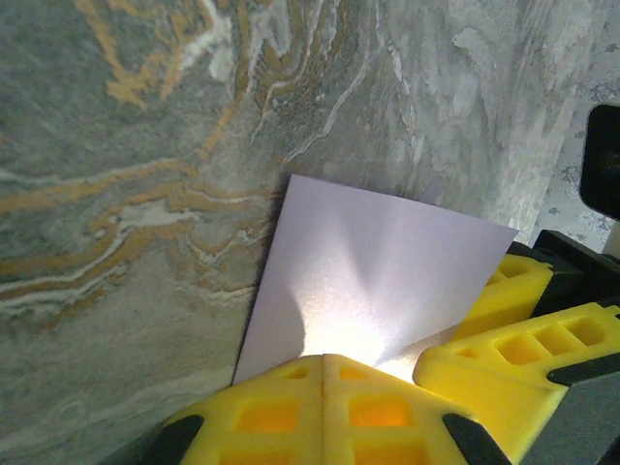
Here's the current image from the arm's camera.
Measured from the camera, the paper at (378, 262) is 9.2 cm away.
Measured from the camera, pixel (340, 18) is 6.7 cm away.
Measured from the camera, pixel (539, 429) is 10.5 cm away.
